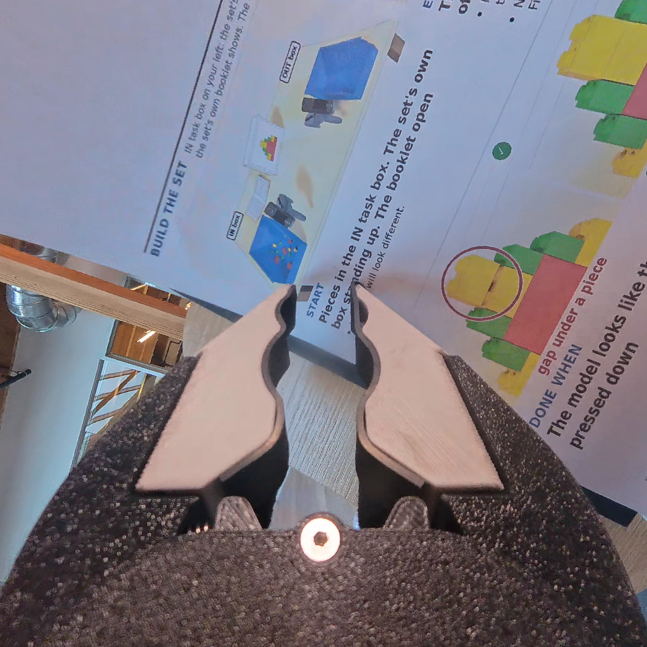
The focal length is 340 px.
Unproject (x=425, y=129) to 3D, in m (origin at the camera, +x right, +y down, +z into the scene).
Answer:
(0.041, -0.077, 0.134)

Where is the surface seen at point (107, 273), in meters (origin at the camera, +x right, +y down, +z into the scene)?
(-2.212, -0.509, 3.514)

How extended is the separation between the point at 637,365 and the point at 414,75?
0.447ft

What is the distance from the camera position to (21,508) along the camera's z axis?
4016 millimetres

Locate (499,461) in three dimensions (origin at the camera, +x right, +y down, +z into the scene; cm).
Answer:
(3.6, 2.8, 6.7)

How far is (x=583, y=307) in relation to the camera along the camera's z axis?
0.12m

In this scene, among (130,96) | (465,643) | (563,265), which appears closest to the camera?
(465,643)

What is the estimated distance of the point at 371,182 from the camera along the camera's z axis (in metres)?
0.14

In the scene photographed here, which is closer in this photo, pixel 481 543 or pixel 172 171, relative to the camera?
pixel 481 543

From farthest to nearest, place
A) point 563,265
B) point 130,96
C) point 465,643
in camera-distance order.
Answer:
point 130,96, point 563,265, point 465,643

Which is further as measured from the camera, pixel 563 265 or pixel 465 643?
pixel 563 265

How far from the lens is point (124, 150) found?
0.16 metres

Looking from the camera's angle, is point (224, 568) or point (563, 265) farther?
point (563, 265)

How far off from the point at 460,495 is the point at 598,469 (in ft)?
0.33

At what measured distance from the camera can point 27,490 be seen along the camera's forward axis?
12.994ft

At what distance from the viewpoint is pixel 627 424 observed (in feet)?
0.39

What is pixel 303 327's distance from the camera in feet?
0.51

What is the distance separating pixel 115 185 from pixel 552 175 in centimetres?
18.5

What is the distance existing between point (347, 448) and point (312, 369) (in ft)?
0.14

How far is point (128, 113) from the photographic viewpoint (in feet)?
0.51

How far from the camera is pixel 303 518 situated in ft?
10.74

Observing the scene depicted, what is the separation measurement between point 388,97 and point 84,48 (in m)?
0.13

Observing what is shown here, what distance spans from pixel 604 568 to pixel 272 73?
0.19 meters
